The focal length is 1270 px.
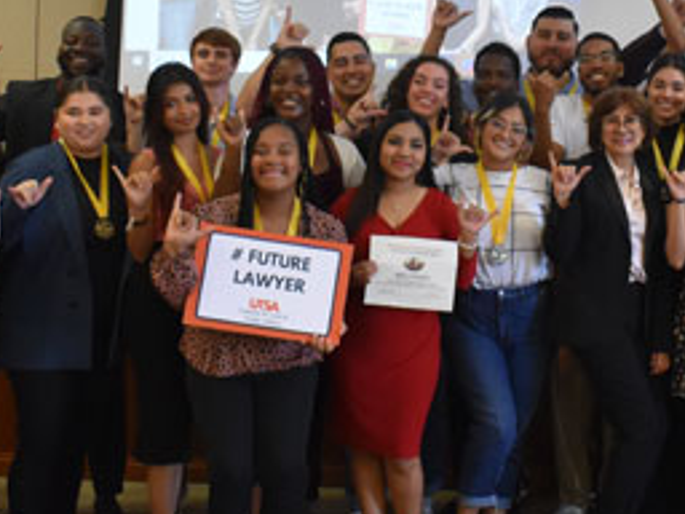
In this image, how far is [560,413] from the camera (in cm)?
422

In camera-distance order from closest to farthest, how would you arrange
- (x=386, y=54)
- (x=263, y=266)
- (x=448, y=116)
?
(x=263, y=266), (x=448, y=116), (x=386, y=54)

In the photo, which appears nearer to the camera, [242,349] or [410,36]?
[242,349]

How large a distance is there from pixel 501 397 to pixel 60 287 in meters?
1.28

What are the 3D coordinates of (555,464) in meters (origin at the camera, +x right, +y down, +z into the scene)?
(0.77, 0.76, 4.57)

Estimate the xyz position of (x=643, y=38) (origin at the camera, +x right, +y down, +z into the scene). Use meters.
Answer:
(1.19, -0.87, 4.93)

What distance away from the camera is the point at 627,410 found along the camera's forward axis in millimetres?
3691

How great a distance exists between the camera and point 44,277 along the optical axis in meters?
3.72

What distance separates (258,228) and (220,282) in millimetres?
228

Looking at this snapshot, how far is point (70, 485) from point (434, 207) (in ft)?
4.72

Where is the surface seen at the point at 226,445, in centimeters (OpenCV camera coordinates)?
(-30, 50, 347)

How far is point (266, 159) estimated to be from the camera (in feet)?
11.4

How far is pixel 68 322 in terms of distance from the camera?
370 centimetres

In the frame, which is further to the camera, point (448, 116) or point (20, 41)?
point (20, 41)

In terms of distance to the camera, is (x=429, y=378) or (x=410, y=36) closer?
(x=429, y=378)

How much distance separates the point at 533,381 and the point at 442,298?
474 millimetres

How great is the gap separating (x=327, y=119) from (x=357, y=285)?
856 mm

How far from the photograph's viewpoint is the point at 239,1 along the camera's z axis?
20.2 ft

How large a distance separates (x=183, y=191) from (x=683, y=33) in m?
2.15

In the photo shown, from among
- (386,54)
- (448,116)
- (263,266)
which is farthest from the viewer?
(386,54)

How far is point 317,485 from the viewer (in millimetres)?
4581

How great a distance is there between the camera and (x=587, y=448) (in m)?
4.28

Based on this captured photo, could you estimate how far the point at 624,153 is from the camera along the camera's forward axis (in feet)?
12.2
